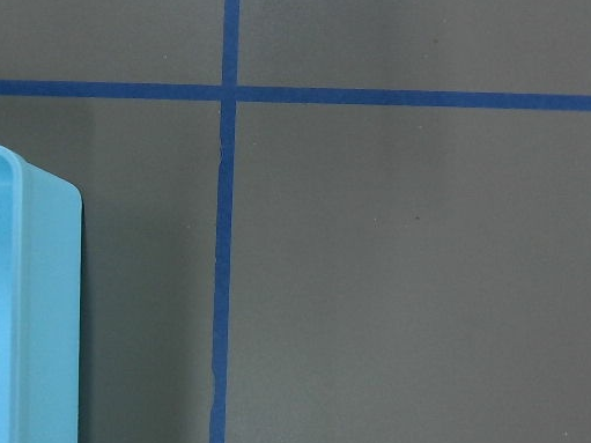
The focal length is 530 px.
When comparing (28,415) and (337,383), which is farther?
(337,383)

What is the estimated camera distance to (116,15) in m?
0.358

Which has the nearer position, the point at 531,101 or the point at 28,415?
the point at 28,415

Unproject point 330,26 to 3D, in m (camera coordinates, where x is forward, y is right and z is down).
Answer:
(0.365, 0.023, -0.133)

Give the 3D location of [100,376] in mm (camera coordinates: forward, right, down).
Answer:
(354, -132, 105)

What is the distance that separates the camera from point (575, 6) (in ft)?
1.225

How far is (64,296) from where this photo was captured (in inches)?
12.44

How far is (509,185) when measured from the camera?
1.212 feet

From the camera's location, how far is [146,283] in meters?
0.356

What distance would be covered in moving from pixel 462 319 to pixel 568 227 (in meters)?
0.096

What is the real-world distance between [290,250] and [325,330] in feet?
0.193

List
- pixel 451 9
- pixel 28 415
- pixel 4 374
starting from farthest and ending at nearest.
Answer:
pixel 451 9
pixel 4 374
pixel 28 415

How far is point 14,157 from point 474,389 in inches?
12.42

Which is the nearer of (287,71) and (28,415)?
(28,415)

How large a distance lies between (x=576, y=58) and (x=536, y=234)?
0.405 feet

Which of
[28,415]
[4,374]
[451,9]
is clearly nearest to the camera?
[28,415]

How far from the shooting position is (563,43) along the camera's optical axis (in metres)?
0.373

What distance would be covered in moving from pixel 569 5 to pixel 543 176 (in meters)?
0.119

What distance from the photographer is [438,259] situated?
1.202 ft

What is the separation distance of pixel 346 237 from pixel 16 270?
8.01 inches

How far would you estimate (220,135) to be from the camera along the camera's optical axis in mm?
360

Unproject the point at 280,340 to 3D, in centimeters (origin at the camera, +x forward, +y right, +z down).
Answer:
(36.0, -1.0, 8.1)

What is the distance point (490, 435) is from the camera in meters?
0.366
